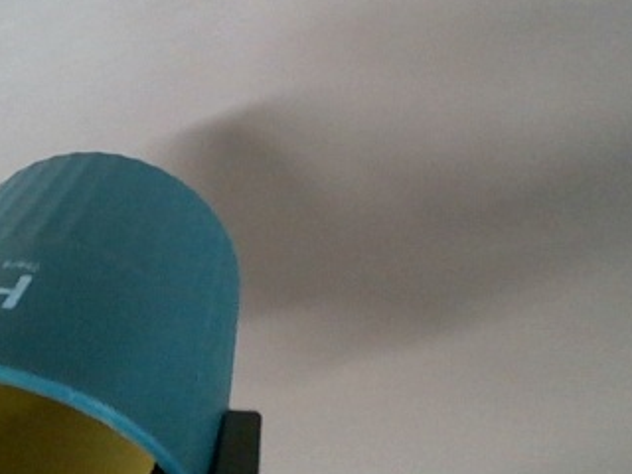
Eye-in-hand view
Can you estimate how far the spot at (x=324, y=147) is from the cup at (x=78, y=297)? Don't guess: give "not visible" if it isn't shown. 16.4 centimetres
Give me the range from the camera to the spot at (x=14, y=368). 10.8 centimetres
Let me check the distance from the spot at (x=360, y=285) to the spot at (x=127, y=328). 17.6 centimetres
